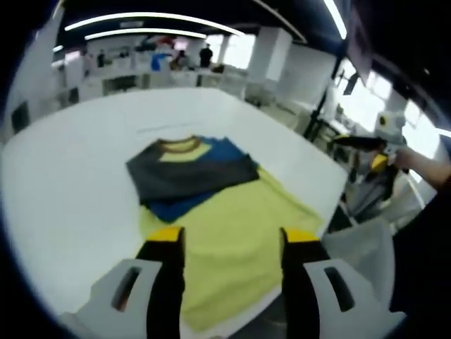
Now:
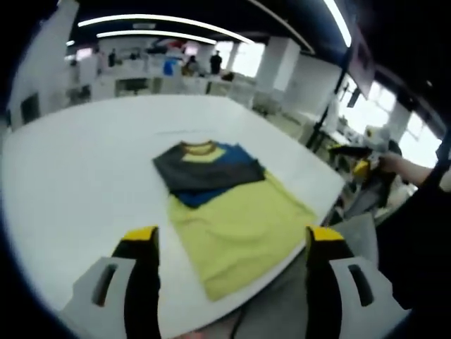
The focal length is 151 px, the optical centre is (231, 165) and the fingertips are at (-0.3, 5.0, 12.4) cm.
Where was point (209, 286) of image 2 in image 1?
[192, 317]
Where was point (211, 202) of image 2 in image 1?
[191, 212]
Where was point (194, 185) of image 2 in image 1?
[171, 192]
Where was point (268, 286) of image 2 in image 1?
[259, 316]
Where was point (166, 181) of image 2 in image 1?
[138, 188]
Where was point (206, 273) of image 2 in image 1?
[188, 302]
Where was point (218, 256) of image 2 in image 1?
[203, 281]
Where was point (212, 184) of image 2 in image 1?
[193, 189]
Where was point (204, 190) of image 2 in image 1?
[182, 197]
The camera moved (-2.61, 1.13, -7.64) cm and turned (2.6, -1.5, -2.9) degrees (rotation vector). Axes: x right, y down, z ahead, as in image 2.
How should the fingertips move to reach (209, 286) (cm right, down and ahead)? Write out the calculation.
In image 1: (192, 317)
Lens distortion: too large to triangulate
Depth ≈ 19.0 cm
Right of the camera ≈ -3.7 cm
Down from the camera ≈ 20.4 cm
Offset = (right, down, depth) − fingertips = (-3.7, 20.4, 19.0) − (-0.3, 5.0, 12.4) = (-3.4, 15.4, 6.6) cm
Is that point where the fingertips would close? no
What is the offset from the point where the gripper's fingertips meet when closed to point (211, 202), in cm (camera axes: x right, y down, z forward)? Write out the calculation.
In image 1: (191, 212)
Lens distortion: too large to triangulate
Depth ≈ 34.0 cm
Right of the camera ≈ -4.5 cm
Down from the camera ≈ 8.6 cm
Offset = (right, down, depth) − fingertips = (-4.5, 8.6, 34.0) − (-0.3, 5.0, 12.4) = (-4.2, 3.6, 21.6) cm
Is that point where the fingertips would close? no
